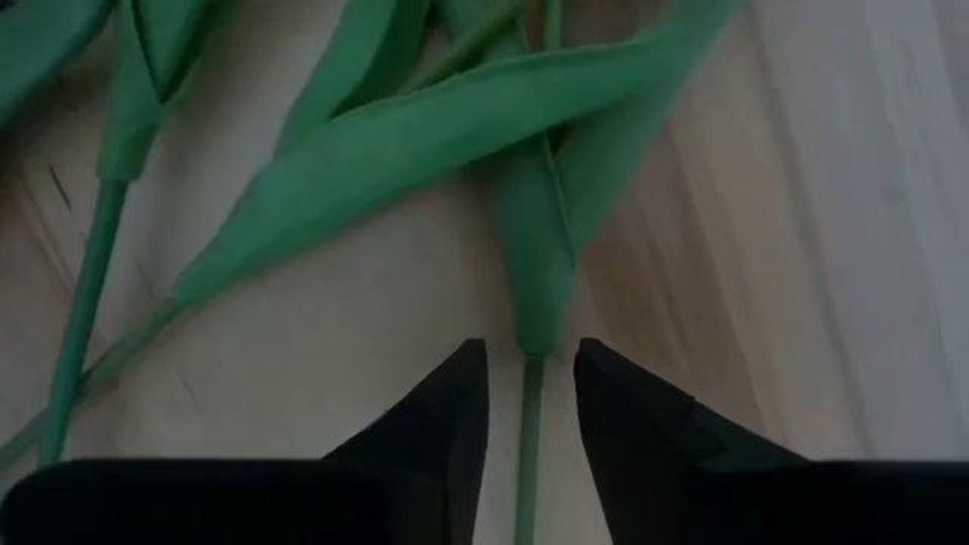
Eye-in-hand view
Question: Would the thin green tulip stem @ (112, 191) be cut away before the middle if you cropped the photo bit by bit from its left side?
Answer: yes

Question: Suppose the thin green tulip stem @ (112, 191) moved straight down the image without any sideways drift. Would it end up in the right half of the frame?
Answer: no

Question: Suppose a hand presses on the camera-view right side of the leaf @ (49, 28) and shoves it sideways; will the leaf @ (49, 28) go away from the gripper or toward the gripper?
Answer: away from the gripper

